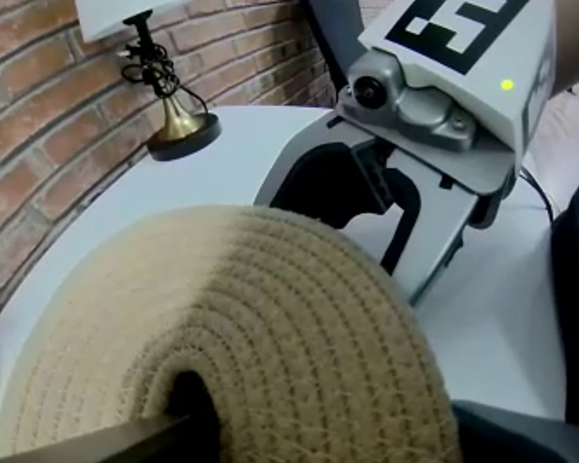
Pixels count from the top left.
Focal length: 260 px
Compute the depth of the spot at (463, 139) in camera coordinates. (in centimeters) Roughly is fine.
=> The spot at (463, 139) sits about 10 cm away.
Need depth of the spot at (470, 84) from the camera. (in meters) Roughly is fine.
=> The camera is 0.08 m from the spot at (470, 84).
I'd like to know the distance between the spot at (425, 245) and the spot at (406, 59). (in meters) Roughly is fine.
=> 0.08 m or so.
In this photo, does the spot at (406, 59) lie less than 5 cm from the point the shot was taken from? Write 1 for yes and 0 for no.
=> 0
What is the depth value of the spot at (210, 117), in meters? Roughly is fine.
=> 0.46 m or so.
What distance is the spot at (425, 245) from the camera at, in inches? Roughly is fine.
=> The camera is 4 in from the spot at (425, 245).
